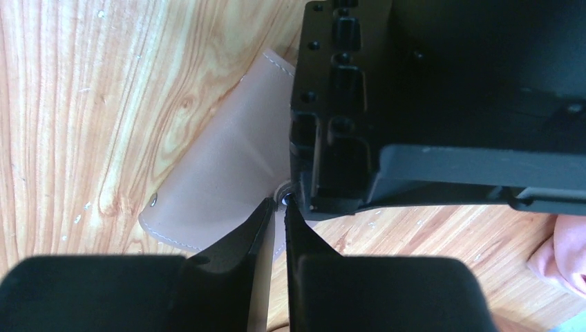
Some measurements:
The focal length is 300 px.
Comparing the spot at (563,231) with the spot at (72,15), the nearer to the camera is the spot at (72,15).
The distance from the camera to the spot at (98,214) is 0.151 m.
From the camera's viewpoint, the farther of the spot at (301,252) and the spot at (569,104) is the spot at (301,252).
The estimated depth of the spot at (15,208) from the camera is 0.139 m.
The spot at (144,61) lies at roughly 0.113 m from the camera.
